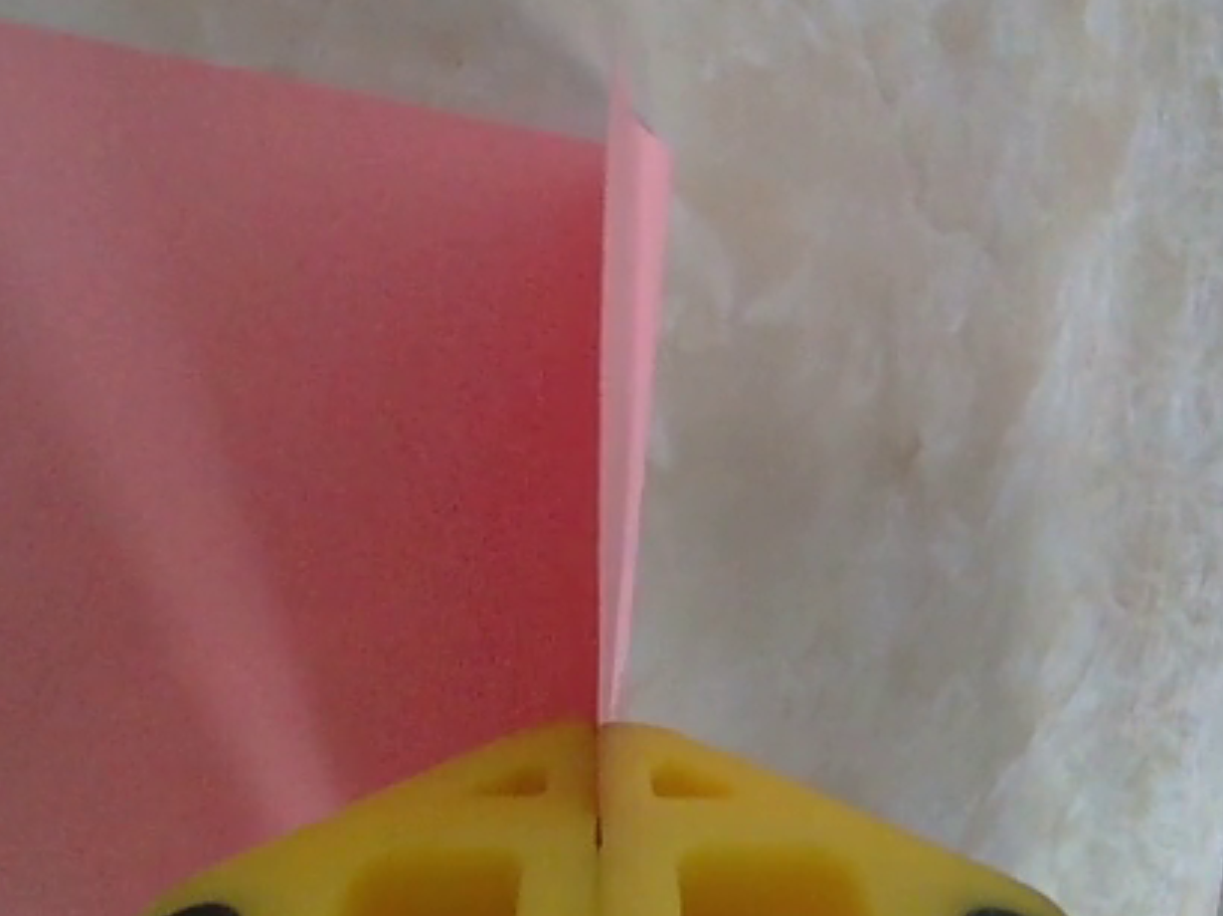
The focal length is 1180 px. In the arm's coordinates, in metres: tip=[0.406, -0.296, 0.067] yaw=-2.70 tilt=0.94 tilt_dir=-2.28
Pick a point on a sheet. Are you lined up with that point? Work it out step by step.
Sheet: at (252, 529)
Spot straight below the gripper: (252, 648)
Offset right in the picture: about 0.001 m
Offset up in the picture: about 0.013 m
Picture right, in the arm's axes = (cos(yaw), sin(yaw)) = (cos(-2.70), sin(-2.70)) = (-0.904, -0.427)
Picture up, in the arm's axes = (-sin(yaw), cos(yaw)) = (0.427, -0.904)
Move = offset right * picture right + offset up * picture up = 0.001 * (-0.904, -0.427) + 0.013 * (0.427, -0.904) = (0.005, -0.012) m
Target = tip + move = (0.406, -0.296) + (0.005, -0.012) = (0.411, -0.308) m
Length of the move = sqrt(0.005^2 + (-0.012)^2) = 0.013 m
Lined up (within 0.02 m)? 0.013 < 0.02, so yes
